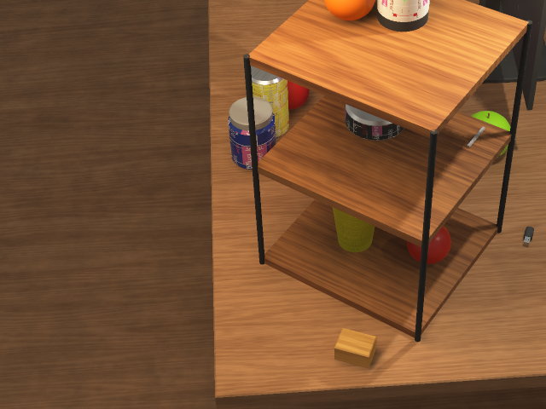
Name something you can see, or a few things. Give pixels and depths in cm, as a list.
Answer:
- block (355,348): 150.2 cm

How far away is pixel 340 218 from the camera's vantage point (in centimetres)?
159.1

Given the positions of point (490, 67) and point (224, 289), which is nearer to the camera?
point (490, 67)

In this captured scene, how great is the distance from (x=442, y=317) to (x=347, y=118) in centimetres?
30.9

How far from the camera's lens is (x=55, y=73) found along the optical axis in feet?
9.84

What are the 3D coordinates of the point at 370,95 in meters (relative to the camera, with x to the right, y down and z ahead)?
(0.115, -0.128, 1.317)

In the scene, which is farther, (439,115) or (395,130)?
(395,130)

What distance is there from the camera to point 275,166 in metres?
1.51

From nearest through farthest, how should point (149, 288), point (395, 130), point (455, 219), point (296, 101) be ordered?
point (395, 130)
point (455, 219)
point (296, 101)
point (149, 288)

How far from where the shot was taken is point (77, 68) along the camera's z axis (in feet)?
9.88

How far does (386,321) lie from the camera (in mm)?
1559

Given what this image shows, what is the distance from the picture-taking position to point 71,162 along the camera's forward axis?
275.2cm

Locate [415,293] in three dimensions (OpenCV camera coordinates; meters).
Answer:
(0.202, 0.126, 1.583)

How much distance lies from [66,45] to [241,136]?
1.48 meters

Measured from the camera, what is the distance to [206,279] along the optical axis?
246.6cm

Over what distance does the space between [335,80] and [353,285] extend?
1.219 feet

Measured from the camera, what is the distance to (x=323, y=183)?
58.33 inches

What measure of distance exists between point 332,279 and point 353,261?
4.6 cm
